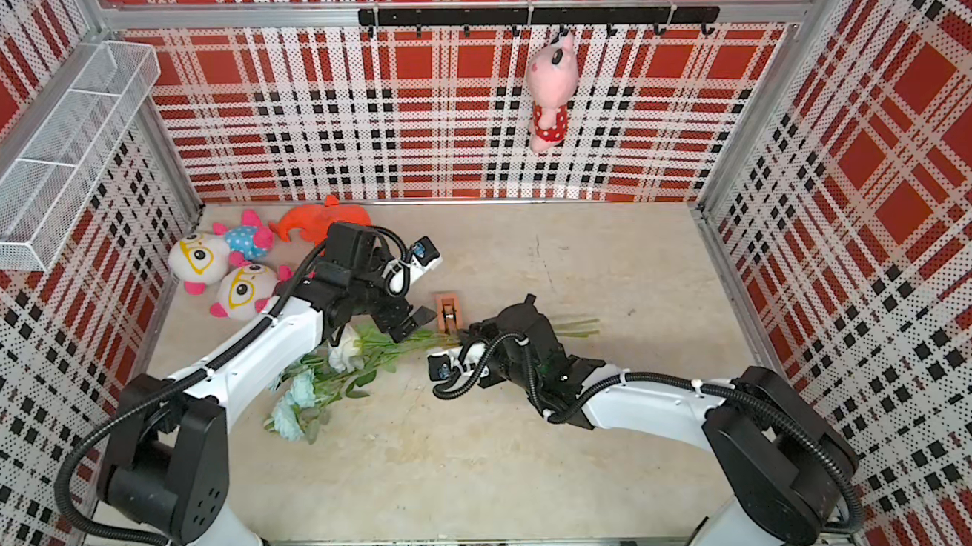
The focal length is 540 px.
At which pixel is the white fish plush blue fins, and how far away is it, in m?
(197, 259), 1.046 m
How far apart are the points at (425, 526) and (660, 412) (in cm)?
43.8
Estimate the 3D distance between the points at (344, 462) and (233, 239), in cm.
50.0
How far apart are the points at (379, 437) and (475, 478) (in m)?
0.169
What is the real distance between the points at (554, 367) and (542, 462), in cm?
25.0
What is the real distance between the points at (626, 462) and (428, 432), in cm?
32.5
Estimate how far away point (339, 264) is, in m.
0.690
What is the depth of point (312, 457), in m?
0.882
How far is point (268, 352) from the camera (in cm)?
54.1
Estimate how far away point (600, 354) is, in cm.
72.4
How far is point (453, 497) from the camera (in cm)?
84.8
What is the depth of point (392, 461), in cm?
87.3
